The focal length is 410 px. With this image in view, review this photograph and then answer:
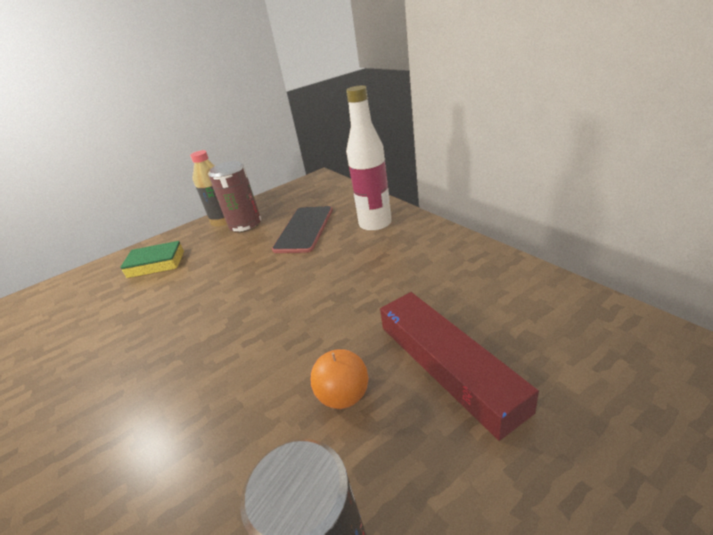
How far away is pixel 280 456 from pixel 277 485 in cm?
1.9

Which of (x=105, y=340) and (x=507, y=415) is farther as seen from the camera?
(x=105, y=340)

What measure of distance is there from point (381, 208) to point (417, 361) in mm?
319

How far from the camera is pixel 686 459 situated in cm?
33.7

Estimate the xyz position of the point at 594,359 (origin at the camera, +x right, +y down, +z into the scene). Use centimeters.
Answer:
(25.2, 9.8, 43.1)

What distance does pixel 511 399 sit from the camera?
14.43 inches

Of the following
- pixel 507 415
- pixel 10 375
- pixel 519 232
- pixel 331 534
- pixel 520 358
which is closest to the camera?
pixel 331 534

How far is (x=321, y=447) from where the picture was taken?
26.3 cm

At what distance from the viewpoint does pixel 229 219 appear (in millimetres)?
776

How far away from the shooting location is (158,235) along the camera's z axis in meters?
0.836

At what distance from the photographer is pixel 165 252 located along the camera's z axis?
717mm

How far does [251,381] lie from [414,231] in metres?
0.369

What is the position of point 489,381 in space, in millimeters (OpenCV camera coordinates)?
(126, 108, 385)

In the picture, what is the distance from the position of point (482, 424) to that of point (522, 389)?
0.052 meters

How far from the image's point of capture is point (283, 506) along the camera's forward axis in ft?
0.773

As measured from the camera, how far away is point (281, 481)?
24.8 cm

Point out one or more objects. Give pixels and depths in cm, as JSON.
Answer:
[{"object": "phone", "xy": [303, 230], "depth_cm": 74.3}, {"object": "box", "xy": [461, 366], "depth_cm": 40.5}, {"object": "bottle", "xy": [366, 164], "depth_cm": 65.2}, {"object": "can", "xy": [235, 196], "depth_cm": 74.6}]

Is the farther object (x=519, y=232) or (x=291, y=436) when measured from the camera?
(x=519, y=232)
